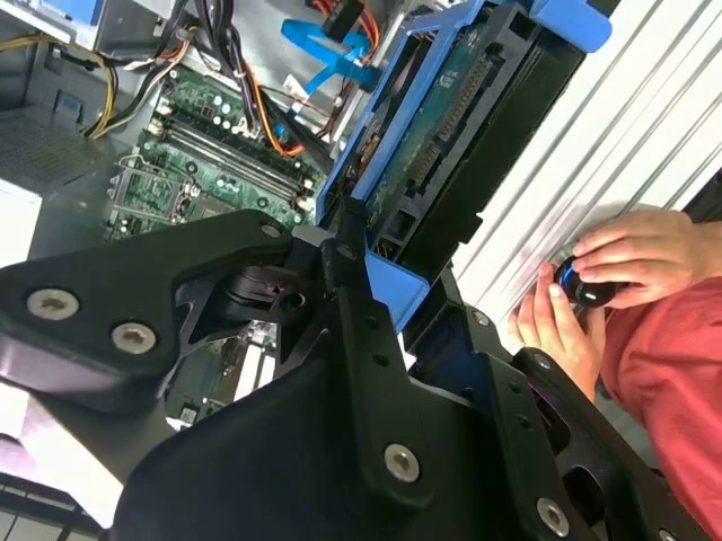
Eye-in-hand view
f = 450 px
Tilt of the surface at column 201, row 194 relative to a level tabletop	4 deg
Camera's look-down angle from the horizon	62 deg
